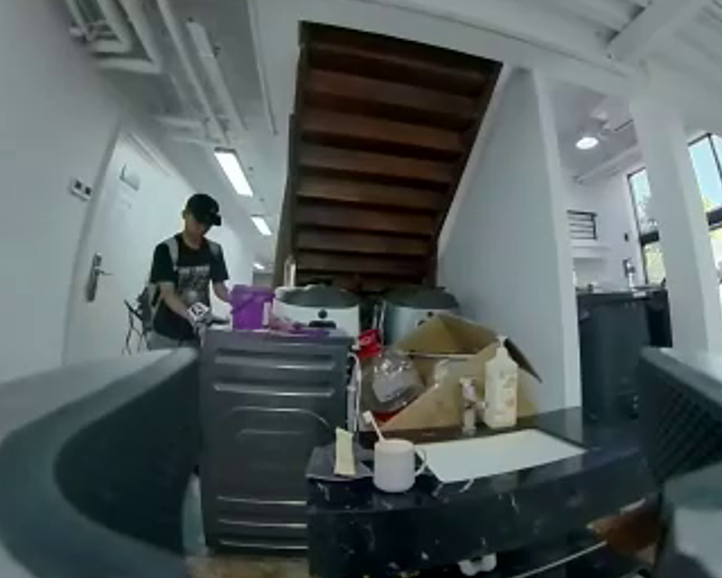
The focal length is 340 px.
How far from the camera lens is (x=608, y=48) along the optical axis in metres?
1.41

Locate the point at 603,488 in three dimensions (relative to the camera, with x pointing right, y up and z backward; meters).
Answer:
(0.542, -0.522, -0.677)

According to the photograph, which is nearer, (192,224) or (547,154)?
(547,154)

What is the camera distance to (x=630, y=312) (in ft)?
5.06

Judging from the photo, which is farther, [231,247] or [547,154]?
[231,247]

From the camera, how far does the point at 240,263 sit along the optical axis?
4.71 meters

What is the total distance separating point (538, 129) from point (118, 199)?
2962 millimetres

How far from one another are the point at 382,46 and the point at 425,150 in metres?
0.83

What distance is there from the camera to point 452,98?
1.93 metres

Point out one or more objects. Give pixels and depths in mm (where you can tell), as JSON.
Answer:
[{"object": "thin toothbrush handle", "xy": [373, 423]}, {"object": "low black table", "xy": [488, 502], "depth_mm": 645}, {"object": "grey drawer cabinet", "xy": [271, 439], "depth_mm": 1197}, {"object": "white sheet", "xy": [488, 454], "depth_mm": 872}, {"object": "white cup", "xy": [393, 463], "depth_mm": 707}, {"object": "person", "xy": [192, 281], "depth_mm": 1815}]

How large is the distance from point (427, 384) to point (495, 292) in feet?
3.13

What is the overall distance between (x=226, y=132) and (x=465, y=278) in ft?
7.66

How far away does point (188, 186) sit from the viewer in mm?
3500

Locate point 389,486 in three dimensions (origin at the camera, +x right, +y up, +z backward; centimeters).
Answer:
(4.5, -41.3, -69.9)

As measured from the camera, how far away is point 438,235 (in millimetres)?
2893

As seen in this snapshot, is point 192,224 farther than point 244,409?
Yes

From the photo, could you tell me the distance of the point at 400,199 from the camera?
256.5 centimetres

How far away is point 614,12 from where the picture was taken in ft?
3.83
